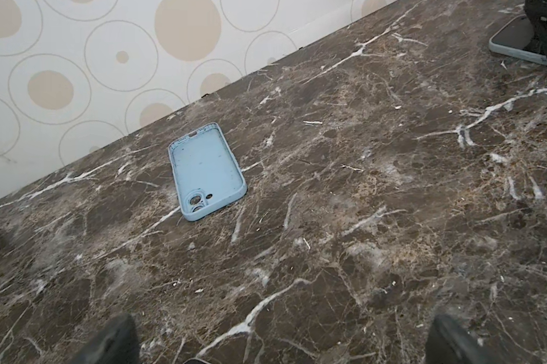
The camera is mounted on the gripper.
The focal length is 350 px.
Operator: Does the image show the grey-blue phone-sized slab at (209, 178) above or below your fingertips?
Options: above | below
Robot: above
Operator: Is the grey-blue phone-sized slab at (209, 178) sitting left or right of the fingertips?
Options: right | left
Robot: left
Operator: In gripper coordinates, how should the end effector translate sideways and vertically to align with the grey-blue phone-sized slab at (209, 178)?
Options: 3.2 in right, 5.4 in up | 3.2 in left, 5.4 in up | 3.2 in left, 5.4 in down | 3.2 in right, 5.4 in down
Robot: 3.2 in left, 5.4 in down
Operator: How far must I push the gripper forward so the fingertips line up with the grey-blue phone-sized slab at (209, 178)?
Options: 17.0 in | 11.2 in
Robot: 11.2 in
